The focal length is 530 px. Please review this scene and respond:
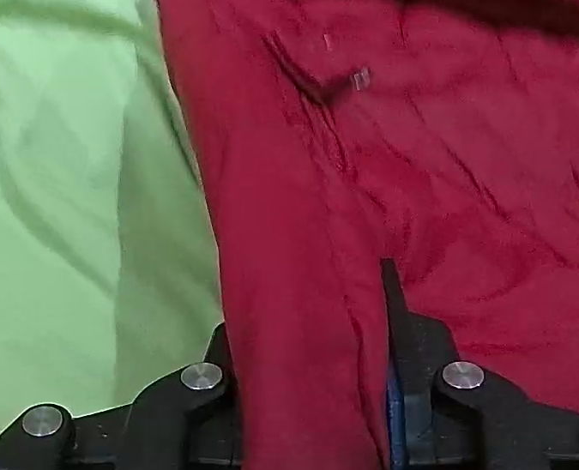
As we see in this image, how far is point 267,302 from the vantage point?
3.68 inches

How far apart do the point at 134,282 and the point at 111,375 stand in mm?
47

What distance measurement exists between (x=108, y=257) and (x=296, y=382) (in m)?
0.196

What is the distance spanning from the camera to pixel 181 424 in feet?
0.241

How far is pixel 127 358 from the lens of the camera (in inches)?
9.41

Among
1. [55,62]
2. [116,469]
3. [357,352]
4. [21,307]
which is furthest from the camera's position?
[55,62]

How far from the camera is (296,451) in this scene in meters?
0.072

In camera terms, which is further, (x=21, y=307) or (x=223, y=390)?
(x=21, y=307)

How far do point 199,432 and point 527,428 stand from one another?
4.8cm

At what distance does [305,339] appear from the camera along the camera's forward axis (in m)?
0.088

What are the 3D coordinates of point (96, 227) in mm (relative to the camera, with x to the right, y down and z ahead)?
(-98, -1, 259)

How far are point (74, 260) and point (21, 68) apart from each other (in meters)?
0.133

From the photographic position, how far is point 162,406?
3.02 inches

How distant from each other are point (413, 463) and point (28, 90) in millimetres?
299

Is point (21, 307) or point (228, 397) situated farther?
point (21, 307)

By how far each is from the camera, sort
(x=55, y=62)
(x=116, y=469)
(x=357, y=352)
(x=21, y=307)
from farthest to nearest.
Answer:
(x=55, y=62) → (x=21, y=307) → (x=357, y=352) → (x=116, y=469)

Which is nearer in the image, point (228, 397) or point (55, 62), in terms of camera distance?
point (228, 397)

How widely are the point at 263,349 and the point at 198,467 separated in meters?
0.023

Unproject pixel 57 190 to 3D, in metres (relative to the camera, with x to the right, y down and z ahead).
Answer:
(-0.123, -0.019, 0.262)

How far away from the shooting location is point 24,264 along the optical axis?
0.806 feet

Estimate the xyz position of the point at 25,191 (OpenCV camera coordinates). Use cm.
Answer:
(-14.1, -1.8, 25.9)

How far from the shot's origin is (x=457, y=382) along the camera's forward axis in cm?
7.8

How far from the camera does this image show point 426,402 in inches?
3.05
